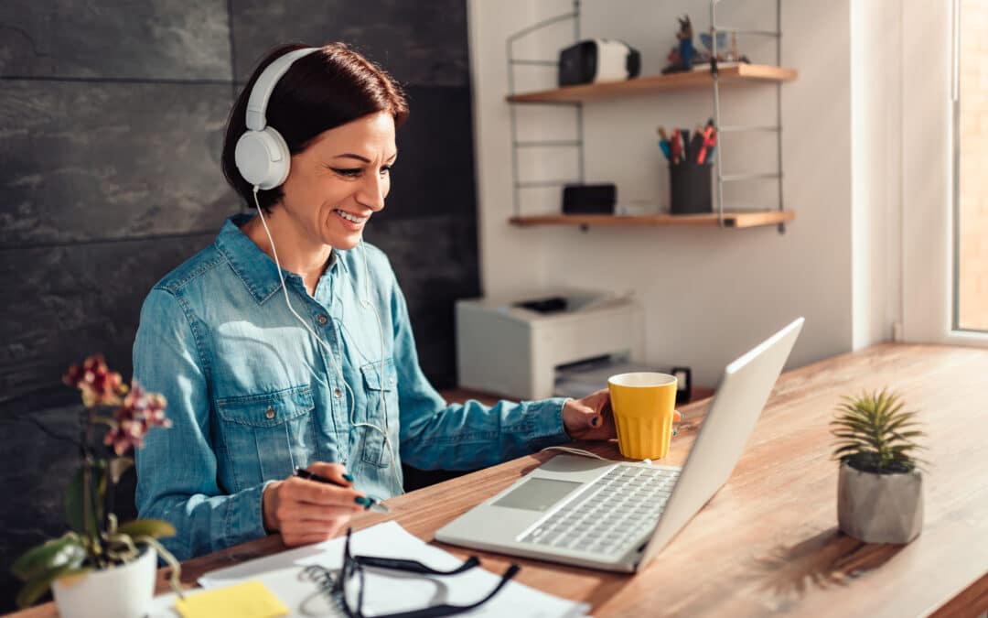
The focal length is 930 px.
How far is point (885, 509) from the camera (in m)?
0.93
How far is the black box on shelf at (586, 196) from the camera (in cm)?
233.8
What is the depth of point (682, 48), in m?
2.09
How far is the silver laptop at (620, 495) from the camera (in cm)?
97.9
